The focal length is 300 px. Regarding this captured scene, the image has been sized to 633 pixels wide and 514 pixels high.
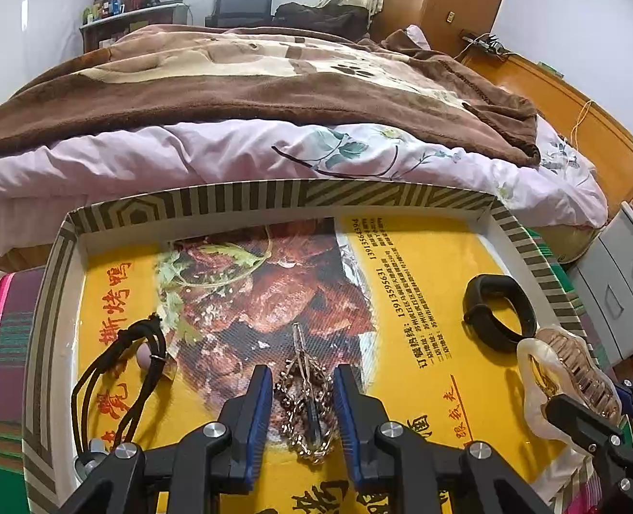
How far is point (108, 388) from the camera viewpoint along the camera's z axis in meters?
0.104

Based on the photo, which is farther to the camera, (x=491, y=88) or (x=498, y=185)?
(x=491, y=88)

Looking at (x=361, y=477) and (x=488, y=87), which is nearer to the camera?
(x=361, y=477)

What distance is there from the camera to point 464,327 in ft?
0.549

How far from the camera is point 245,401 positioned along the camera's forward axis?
88mm

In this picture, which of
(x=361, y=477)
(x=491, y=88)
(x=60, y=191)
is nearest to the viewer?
(x=361, y=477)

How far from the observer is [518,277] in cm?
21.1

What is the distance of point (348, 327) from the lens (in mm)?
151

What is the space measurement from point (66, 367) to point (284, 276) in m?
0.131

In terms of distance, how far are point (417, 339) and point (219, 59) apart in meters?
0.815

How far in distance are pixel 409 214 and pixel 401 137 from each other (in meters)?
0.302

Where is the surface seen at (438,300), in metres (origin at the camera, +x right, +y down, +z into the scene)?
(0.078, 0.026, 0.177)

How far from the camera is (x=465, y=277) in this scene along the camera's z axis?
0.198 metres

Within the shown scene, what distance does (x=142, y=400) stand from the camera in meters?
0.093

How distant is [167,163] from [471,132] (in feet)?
2.316

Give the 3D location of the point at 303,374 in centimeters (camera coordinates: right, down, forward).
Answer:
(-0.6, 5.4, 12.9)

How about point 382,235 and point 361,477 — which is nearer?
point 361,477

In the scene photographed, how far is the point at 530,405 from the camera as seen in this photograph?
0.130 metres

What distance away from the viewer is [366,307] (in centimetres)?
16.1

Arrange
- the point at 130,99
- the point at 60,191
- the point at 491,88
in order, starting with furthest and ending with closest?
the point at 491,88 > the point at 130,99 > the point at 60,191

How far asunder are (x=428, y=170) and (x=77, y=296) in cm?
47.1

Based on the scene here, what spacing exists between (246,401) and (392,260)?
5.33 inches

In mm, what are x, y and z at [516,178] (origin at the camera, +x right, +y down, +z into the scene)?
(454, -196, 552)
